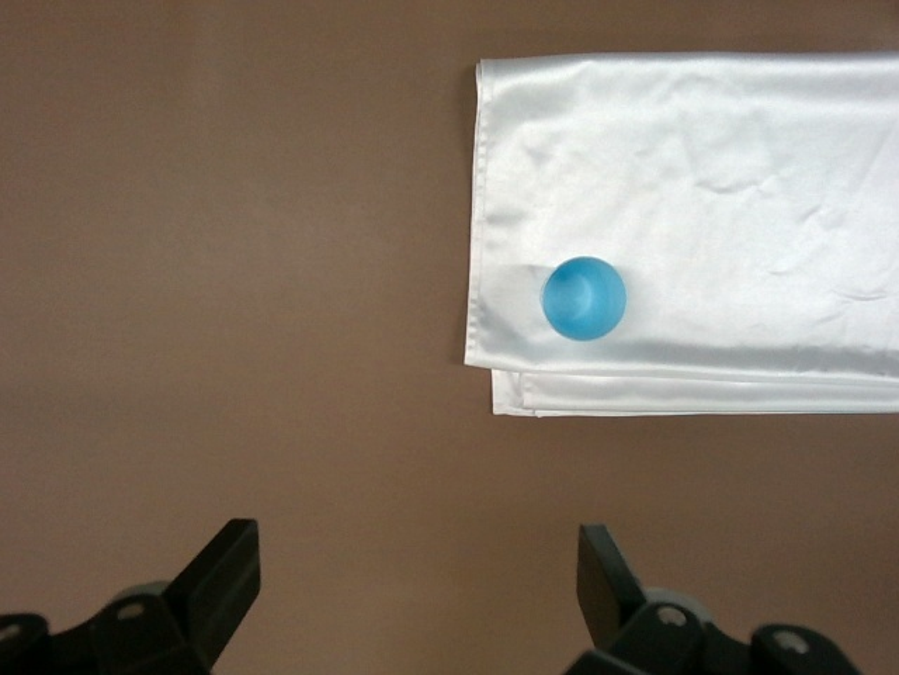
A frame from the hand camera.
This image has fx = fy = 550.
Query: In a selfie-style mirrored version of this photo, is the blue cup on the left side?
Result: yes
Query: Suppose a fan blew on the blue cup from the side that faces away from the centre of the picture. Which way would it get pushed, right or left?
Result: left
